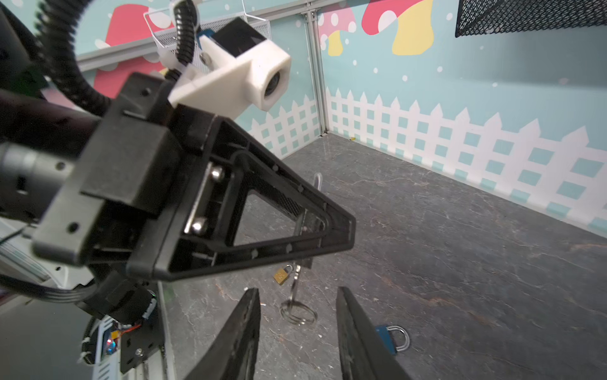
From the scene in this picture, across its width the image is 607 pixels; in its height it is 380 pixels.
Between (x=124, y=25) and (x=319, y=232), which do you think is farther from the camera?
(x=124, y=25)

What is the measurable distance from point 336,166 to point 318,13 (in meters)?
0.49

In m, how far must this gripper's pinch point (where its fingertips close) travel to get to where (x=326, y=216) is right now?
0.04

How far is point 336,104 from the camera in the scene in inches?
33.30

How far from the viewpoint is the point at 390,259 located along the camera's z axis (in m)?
0.43

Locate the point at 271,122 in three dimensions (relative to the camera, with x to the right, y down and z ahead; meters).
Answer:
(-0.101, -0.212, 0.810)

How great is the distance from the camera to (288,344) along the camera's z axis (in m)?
0.35

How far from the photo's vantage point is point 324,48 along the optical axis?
77.0 centimetres

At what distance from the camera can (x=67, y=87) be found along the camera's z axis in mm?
86

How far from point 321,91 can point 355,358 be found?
2.923 ft

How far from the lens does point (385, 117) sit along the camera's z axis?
691 mm

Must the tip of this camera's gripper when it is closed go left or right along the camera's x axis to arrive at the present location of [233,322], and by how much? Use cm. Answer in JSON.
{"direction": "left", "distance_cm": 2.1}

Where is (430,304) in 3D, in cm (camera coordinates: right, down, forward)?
(22.0, 19.1, 35.3)

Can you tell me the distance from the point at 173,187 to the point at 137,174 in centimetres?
1.6

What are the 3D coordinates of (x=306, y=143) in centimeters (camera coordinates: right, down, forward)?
(3.8, -15.9, 94.6)

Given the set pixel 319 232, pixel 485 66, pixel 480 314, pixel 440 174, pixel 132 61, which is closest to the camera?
pixel 319 232

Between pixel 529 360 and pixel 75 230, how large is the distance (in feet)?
1.58

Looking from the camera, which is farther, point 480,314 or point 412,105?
point 412,105

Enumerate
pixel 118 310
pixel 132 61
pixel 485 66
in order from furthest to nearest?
pixel 132 61 → pixel 485 66 → pixel 118 310

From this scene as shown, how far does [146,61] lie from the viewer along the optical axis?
21.14 inches

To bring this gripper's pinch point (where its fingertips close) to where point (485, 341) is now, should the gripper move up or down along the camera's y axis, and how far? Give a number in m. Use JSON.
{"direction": "down", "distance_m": 0.165}

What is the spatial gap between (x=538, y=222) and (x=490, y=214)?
0.07 m

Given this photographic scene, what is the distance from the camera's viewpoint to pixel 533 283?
34.6cm

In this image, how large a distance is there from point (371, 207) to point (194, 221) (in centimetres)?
51.0

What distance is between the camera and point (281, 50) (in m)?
0.14

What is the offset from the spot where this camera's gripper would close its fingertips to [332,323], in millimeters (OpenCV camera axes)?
(59, 175, 268)

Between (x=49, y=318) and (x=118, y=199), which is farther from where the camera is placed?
(x=49, y=318)
